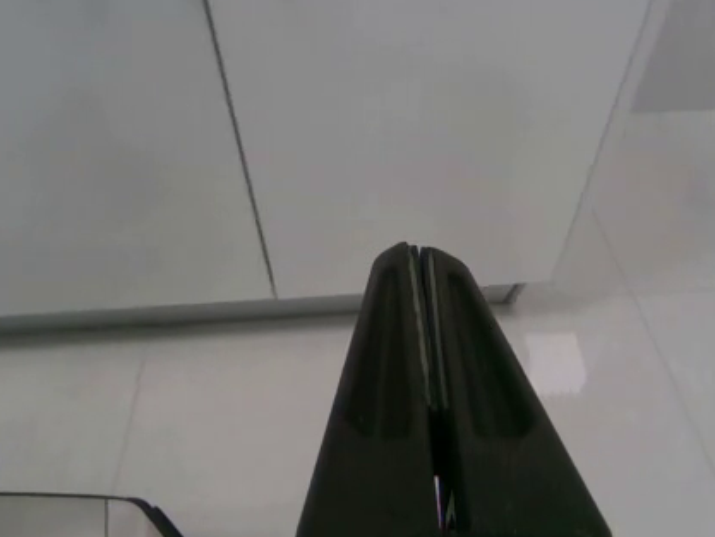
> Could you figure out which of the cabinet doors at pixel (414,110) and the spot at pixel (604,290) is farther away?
spot at pixel (604,290)
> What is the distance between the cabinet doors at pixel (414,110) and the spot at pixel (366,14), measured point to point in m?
0.113
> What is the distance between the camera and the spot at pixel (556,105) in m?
0.591
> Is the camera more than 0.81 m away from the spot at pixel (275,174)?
No.
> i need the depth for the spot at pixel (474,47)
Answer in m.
0.536
